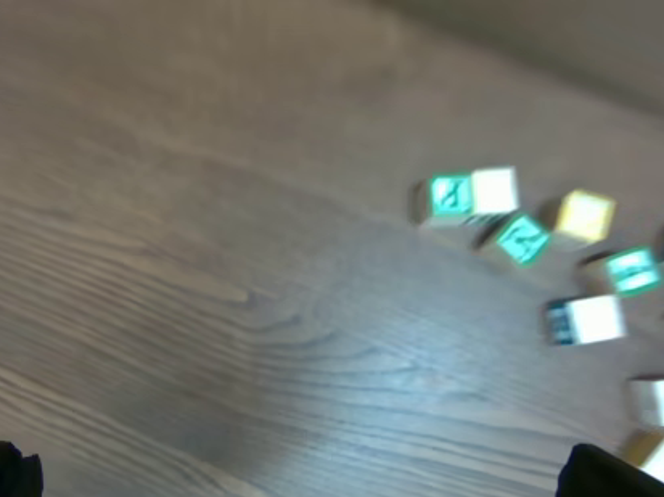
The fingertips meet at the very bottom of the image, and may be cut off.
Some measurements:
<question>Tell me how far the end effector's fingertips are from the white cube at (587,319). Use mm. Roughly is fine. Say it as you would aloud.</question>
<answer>three hundred thirty-two millimetres</answer>
